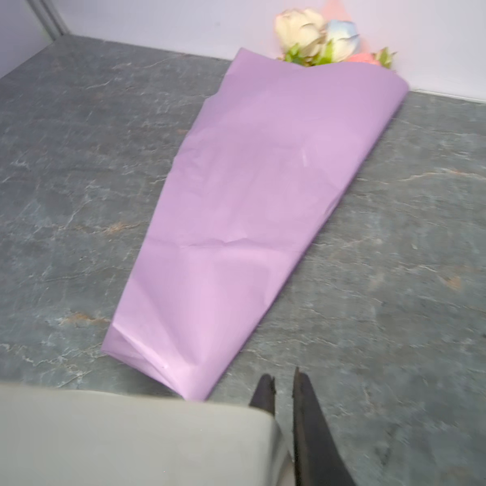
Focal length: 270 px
how wide is the lilac paper cone, more than 34 cm?

no

how long the lilac paper cone in real life

39.8 cm

